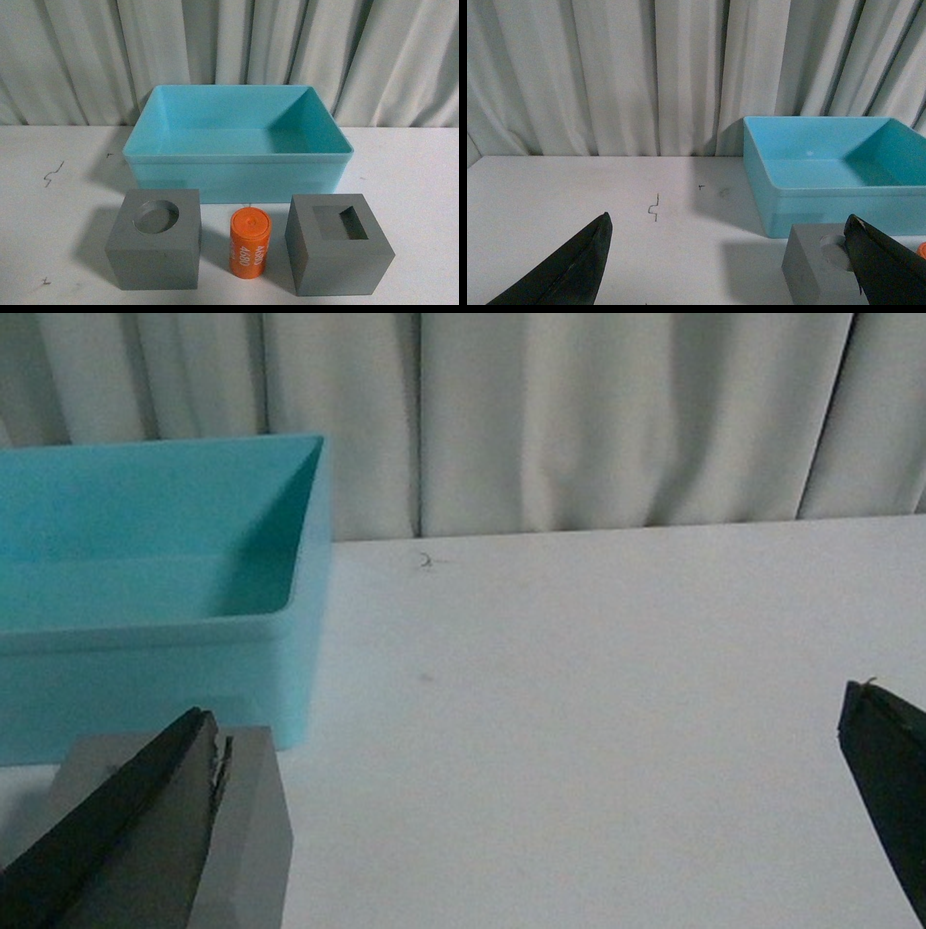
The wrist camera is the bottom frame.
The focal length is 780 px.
In this wrist-cam shot, is the rectangular-recess cube near x=250, y=864 on the left or the right side of the fingers?
A: right
B: left
B
What's the z-distance of the rectangular-recess cube near x=250, y=864 from the camera?
A: 240.4 cm
B: 30.2 cm
C: 120.4 cm
D: 60.3 cm
B
image from the wrist: is it up or down to get on the rectangular-recess cube near x=250, y=864
A: down
B: up
A
